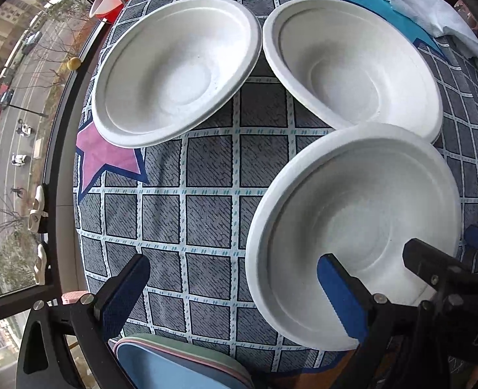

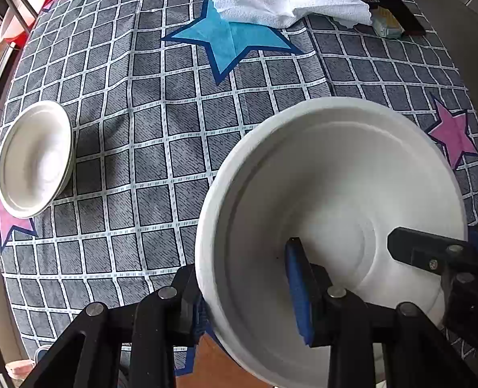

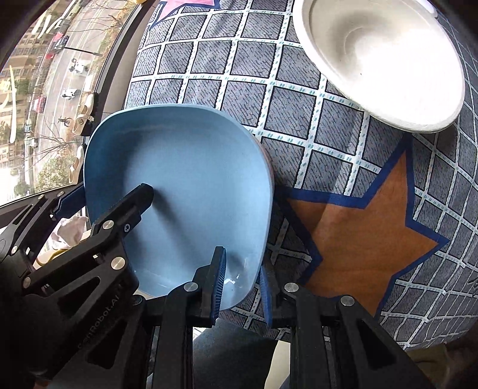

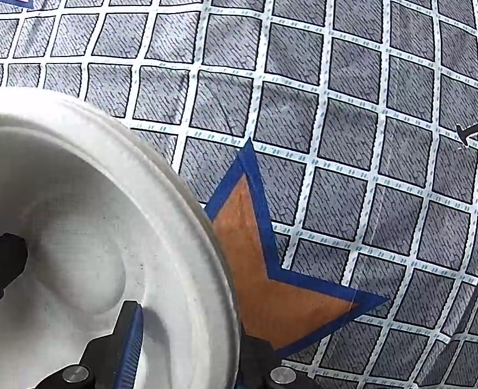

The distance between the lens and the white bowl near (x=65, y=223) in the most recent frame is 5.1 inches.
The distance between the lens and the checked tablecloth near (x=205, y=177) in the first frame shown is 5.8 inches.
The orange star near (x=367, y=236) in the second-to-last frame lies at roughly 6.5 inches from the camera.
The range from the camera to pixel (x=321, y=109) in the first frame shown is 3.4 inches.
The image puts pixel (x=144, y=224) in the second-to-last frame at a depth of 6.0 inches.
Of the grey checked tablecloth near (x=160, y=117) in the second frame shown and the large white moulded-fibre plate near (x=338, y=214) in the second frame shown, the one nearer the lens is the large white moulded-fibre plate.
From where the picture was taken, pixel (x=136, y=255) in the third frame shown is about 6.1 inches away.
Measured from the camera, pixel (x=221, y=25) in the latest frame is 7.4 inches away.
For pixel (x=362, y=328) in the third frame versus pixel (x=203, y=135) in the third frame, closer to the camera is pixel (x=362, y=328) in the third frame.
